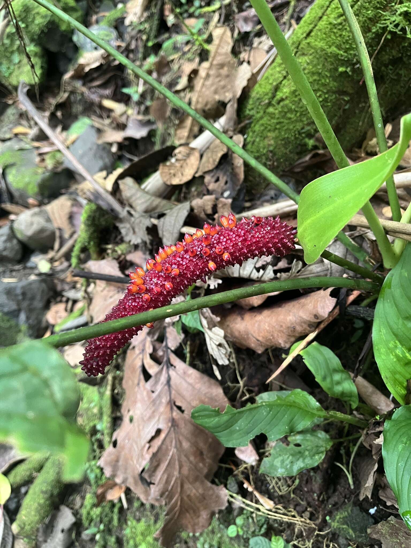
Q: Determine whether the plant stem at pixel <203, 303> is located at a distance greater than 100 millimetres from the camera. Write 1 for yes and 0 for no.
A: 1
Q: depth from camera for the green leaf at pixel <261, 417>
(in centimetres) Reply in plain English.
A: Relative to the camera, the green leaf at pixel <261, 417> sits at a depth of 28.8 centimetres.
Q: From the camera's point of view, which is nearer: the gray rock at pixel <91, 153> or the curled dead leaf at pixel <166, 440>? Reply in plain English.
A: Comparing the gray rock at pixel <91, 153> with the curled dead leaf at pixel <166, 440>, the nearer to the camera is the curled dead leaf.
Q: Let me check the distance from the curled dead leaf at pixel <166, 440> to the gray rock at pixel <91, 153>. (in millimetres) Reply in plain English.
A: As the crow flies, the curled dead leaf at pixel <166, 440> to the gray rock at pixel <91, 153> is 408 millimetres.
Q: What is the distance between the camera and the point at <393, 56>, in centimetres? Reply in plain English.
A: From the viewpoint of this photo, the point at <393, 56> is 34.3 centimetres away.
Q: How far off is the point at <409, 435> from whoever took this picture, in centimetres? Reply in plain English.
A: The camera sees the point at <409, 435> at a depth of 24.2 centimetres.
